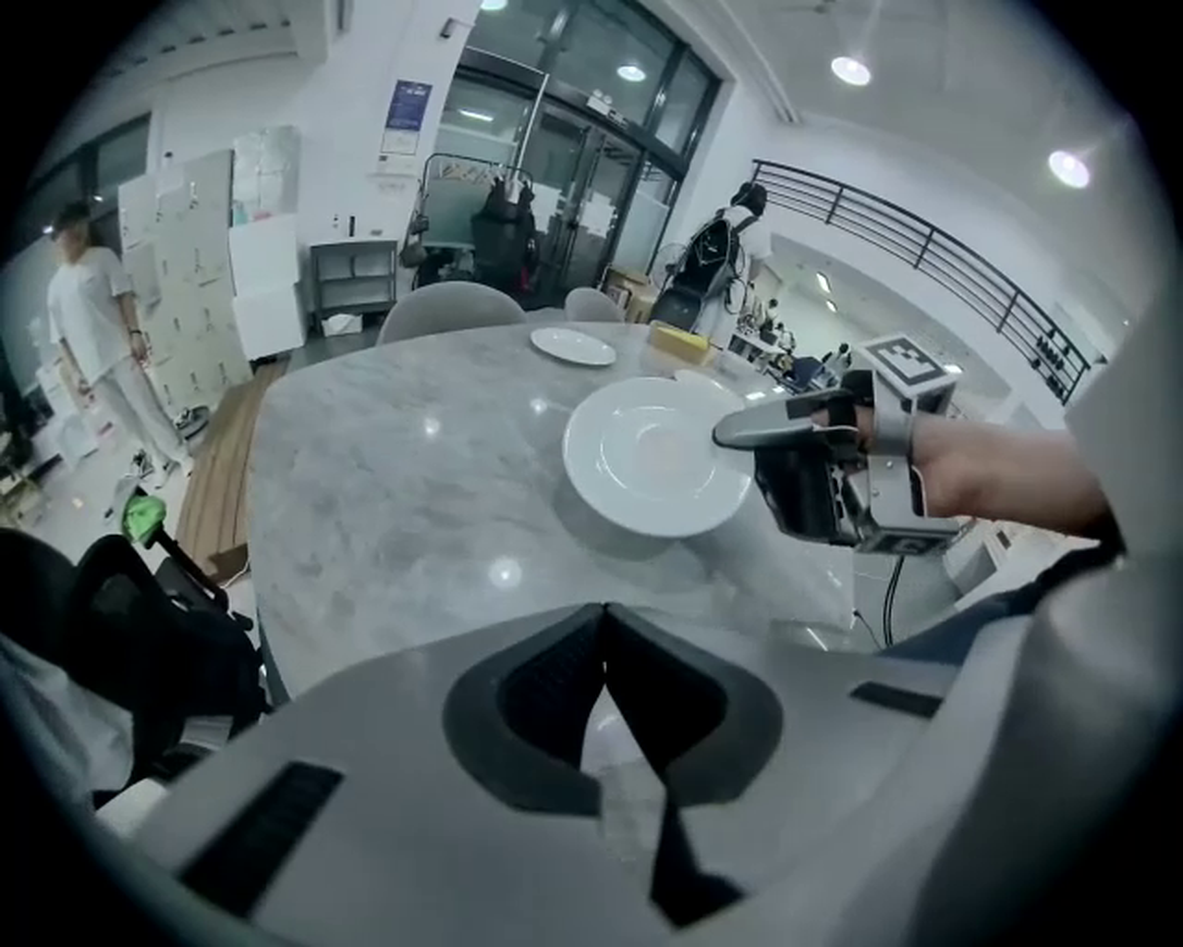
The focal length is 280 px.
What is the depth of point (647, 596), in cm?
18.5
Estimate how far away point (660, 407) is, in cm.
23.8
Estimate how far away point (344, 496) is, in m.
0.164
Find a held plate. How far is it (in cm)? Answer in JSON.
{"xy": [657, 454], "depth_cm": 21.7}
